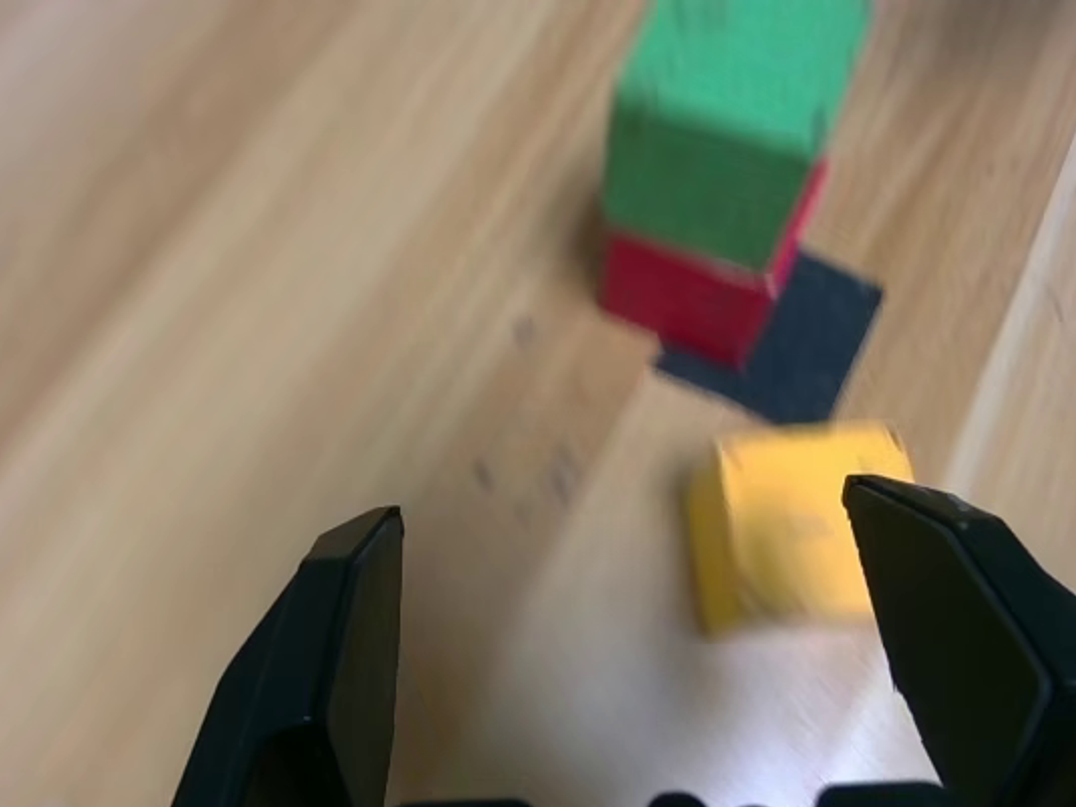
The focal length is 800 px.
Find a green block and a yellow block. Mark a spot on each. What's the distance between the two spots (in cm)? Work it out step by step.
Green block: pixel (733, 85), depth ~ 14.5 cm
Yellow block: pixel (773, 544), depth ~ 15.9 cm
Offset in the image plane ~ 8.6 cm
Depth offset = 15.9 - 14.5 = 1.4 cm
Straight-line distance = sqrt(offset in the image plane**2 + depth offset**2) = sqrt(8.6**2 + 1.4**2) = 8.7 cm
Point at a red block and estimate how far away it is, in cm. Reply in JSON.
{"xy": [710, 306], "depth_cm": 19.4}
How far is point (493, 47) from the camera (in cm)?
24.4
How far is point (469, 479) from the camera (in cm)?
20.3
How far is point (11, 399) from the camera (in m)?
0.212
